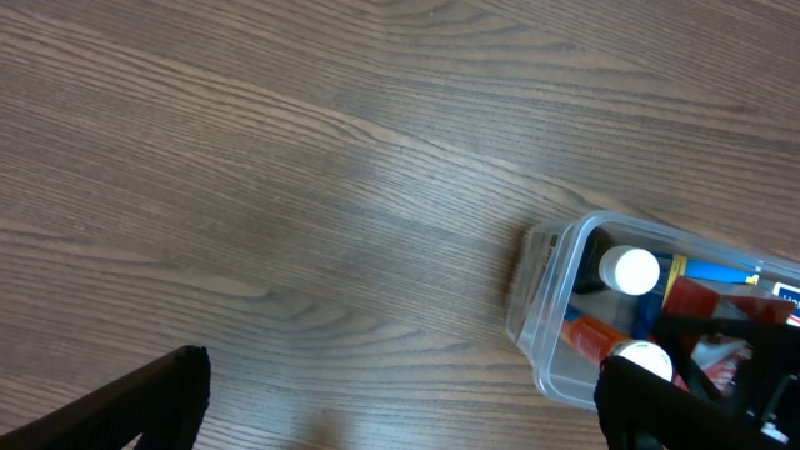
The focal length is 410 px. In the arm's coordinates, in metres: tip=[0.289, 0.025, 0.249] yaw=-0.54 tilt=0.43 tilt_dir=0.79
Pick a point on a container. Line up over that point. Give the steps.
Container: at (540, 295)
Where the gripper would land: (368, 254)
Error right in the picture ≈ 0.119 m
Error up in the picture ≈ -0.022 m
Picture right, in the arm's axes = (cos(yaw), sin(yaw)) = (cos(-0.54), sin(-0.54)) = (0.858, -0.514)
Picture up, in the arm's axes = (-sin(yaw), cos(yaw)) = (0.514, 0.858)
Move = error right * picture right + error up * picture up = 0.119 * (0.858, -0.514) + (-0.022) * (0.514, 0.858) = (0.091, -0.080) m
New position = tip + move = (0.289, 0.025) + (0.091, -0.080) = (0.380, -0.055) m
Distance to move = sqrt(0.091^2 + (-0.080)^2) = 0.121 m
Already lined up (within 0.02 m)? 0.121 >= 0.02, so no
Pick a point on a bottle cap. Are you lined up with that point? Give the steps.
Bottle cap: at (629, 263)
Where the gripper would land: (368, 254)
Error right in the picture ≈ 0.159 m
Error up in the picture ≈ 0.007 m (measured in the arm's xy plane; from this camera angle, the point appears below the landing spot)
Picture right, in the arm's axes = (cos(yaw), sin(yaw)) = (cos(-0.54), sin(-0.54)) = (0.858, -0.514)
Picture up, in the arm's axes = (-sin(yaw), cos(yaw)) = (0.514, 0.858)
Move = error right * picture right + error up * picture up = 0.159 * (0.858, -0.514) + 0.007 * (0.514, 0.858) = (0.140, -0.076) m
New position = tip + move = (0.289, 0.025) + (0.140, -0.076) = (0.429, -0.051) m
Distance to move = sqrt(0.140^2 + (-0.076)^2) = 0.159 m
Lined up (within 0.02 m)? 0.159 >= 0.02, so no
